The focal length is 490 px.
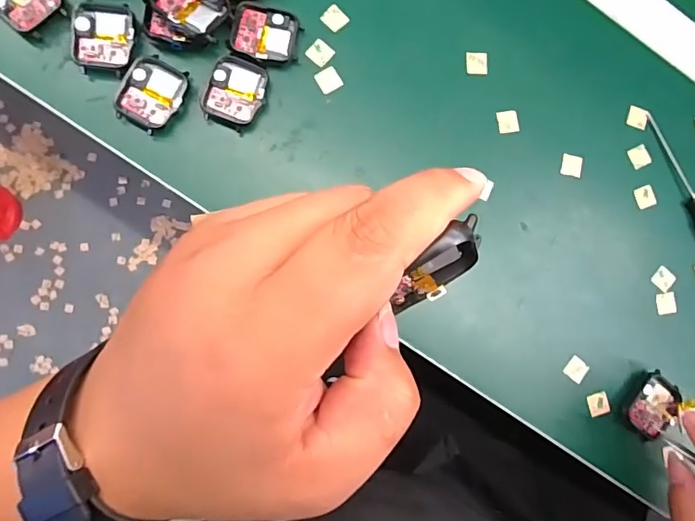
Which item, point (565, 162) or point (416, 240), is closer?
point (416, 240)

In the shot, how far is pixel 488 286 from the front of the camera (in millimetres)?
351

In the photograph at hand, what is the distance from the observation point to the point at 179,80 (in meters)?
0.34

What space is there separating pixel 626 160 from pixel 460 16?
0.17m

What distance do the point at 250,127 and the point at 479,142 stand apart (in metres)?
0.17

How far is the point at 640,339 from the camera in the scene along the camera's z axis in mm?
358

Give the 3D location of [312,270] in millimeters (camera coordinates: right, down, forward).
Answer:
(-8, 2, 124)

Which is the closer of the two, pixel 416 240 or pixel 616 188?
pixel 416 240

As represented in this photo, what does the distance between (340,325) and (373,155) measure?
0.815ft

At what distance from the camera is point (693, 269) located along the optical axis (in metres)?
0.36

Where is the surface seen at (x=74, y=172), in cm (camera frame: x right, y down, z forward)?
(-54.2, -17.7, 102.9)

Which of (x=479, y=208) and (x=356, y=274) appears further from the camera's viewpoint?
(x=479, y=208)

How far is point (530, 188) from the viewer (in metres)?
0.36

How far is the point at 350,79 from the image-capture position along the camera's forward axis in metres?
0.35

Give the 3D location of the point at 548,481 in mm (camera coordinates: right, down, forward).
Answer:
(205, 224, 487)

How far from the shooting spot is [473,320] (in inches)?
13.82

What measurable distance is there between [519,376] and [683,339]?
13.7 centimetres

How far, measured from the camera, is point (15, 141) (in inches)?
40.49

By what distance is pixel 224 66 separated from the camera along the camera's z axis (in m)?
0.34

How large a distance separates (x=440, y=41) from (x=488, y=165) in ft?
0.33

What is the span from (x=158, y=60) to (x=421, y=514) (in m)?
0.34
